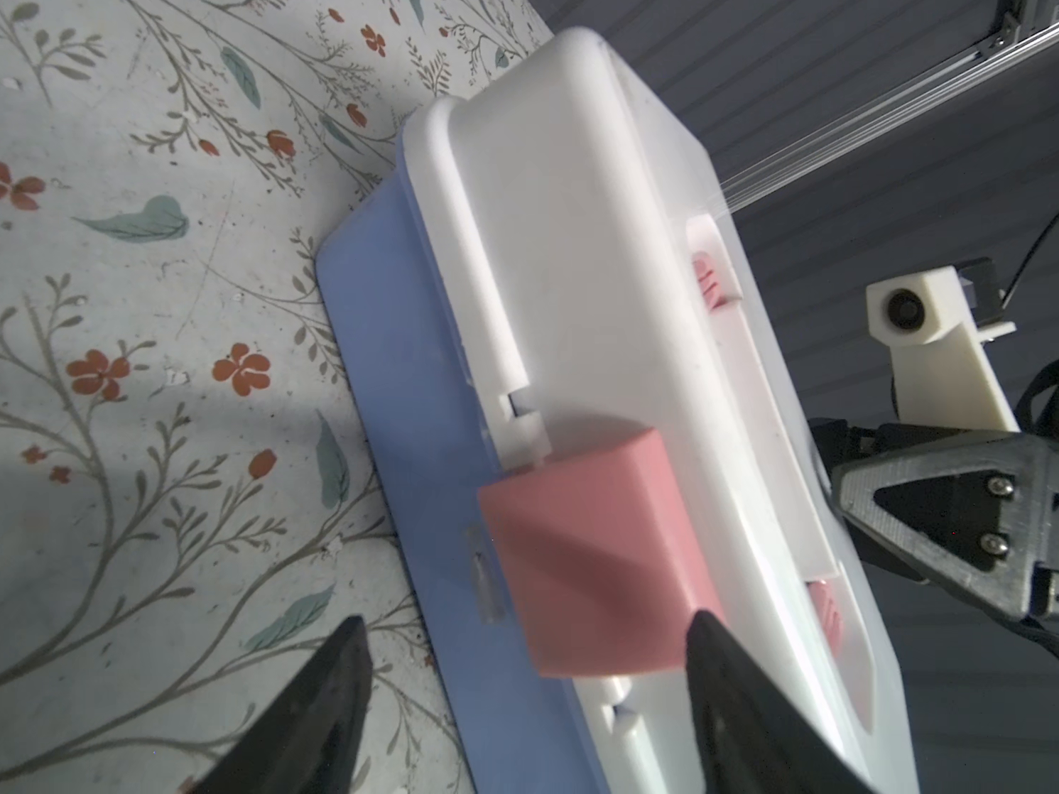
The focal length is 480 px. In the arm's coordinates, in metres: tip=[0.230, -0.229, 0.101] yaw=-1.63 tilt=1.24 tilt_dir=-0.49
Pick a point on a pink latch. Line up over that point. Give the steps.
Pink latch: at (582, 555)
Where the gripper would land: (289, 666)
Offset right in the picture ≈ 0.017 m
Offset up in the picture ≈ 0.018 m
Picture right, in the arm's axes = (cos(yaw), sin(yaw)) = (cos(-1.63), sin(-1.63)) = (-0.059, -0.998)
Picture up, in the arm's axes = (-sin(yaw), cos(yaw)) = (0.998, -0.059)
Move = offset right * picture right + offset up * picture up = 0.017 * (-0.059, -0.998) + 0.018 * (0.998, -0.059) = (0.017, -0.018) m
Target = tip + move = (0.230, -0.229) + (0.017, -0.018) = (0.247, -0.247) m
Distance to move = sqrt(0.017^2 + (-0.018)^2) = 0.025 m
Lined up already (within 0.02 m)? 0.025 >= 0.02, so no
